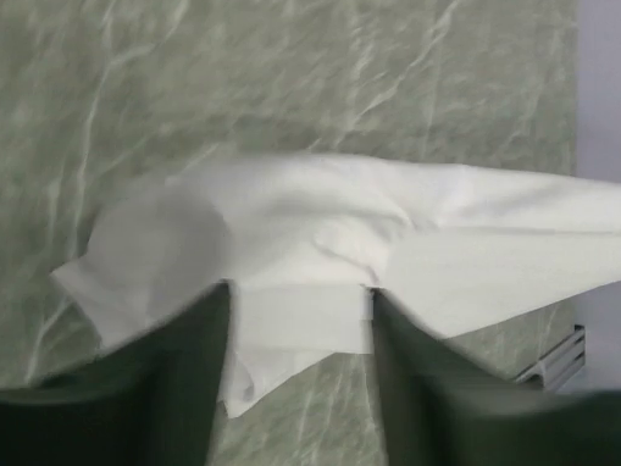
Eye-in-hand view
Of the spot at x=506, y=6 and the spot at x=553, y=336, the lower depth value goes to the spot at x=506, y=6.
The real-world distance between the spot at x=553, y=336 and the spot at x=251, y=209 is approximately 60 centimeters.
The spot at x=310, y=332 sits 35 centimeters from the camera.
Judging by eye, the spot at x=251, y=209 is 30 centimeters from the camera.
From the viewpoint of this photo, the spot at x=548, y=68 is 65 centimeters away.
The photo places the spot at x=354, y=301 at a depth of 36 centimeters.
